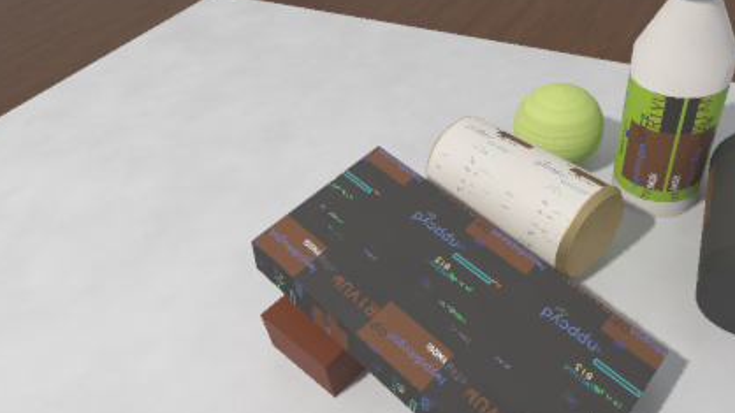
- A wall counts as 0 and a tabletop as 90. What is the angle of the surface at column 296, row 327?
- 89 deg
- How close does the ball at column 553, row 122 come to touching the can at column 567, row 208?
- 1.0 centimeters
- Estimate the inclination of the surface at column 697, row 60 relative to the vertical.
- 26 deg
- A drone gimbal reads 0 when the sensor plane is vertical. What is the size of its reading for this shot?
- 42 deg
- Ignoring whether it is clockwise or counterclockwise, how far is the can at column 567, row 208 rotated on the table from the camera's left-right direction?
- 51 deg
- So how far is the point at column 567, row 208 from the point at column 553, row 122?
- 9.6 centimeters
